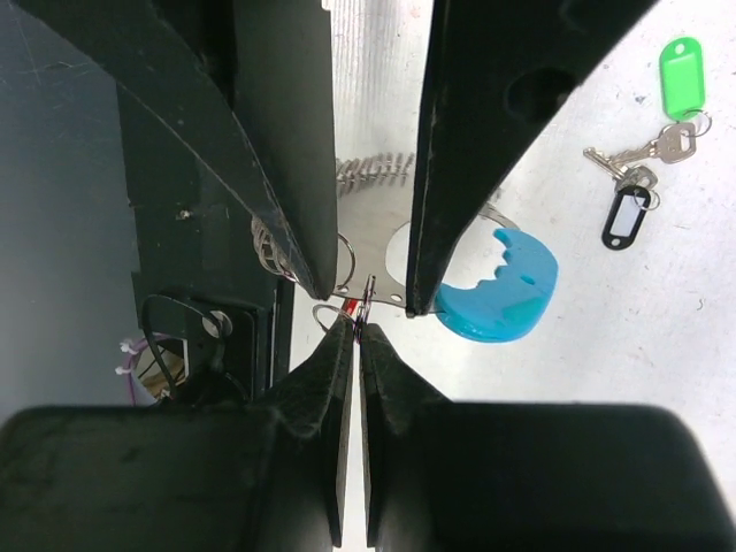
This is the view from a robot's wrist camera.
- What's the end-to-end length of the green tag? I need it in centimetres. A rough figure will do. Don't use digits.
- five centimetres
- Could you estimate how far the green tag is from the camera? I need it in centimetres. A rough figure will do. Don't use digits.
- twenty-eight centimetres
